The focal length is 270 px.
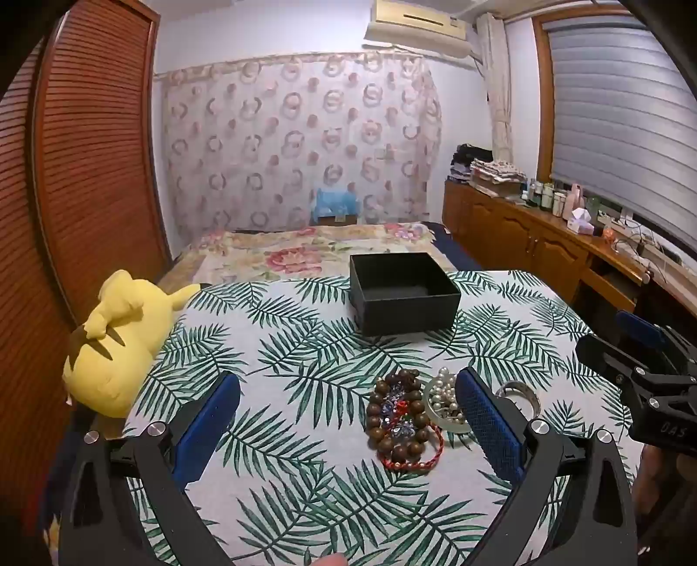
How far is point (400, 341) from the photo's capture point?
0.330m

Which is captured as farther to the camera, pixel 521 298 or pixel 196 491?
pixel 521 298

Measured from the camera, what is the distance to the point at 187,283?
91.3 cm

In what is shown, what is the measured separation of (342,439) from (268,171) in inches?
82.78

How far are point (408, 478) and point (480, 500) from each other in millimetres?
69

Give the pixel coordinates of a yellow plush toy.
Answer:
(118, 344)

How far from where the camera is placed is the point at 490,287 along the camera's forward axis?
0.440 m

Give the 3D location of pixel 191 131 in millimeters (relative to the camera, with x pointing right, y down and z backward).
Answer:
(-1250, -1318, -1561)

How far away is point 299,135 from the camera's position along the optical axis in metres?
1.789

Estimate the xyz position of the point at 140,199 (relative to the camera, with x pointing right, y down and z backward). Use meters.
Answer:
(-0.941, -0.439, -0.880)

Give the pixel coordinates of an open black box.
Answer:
(403, 298)

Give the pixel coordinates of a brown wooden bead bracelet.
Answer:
(394,413)

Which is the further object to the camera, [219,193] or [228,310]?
[219,193]

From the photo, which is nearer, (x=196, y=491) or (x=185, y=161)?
(x=196, y=491)

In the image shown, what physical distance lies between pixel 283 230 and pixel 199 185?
32.76 inches

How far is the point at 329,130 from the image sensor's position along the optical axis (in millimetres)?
1808

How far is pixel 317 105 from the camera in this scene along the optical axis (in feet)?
5.507

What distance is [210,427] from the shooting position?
0.253ft

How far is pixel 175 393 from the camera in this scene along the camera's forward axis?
0.247 meters

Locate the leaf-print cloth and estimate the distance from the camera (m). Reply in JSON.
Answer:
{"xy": [305, 435], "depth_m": 0.222}

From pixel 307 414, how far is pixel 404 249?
118.6 cm
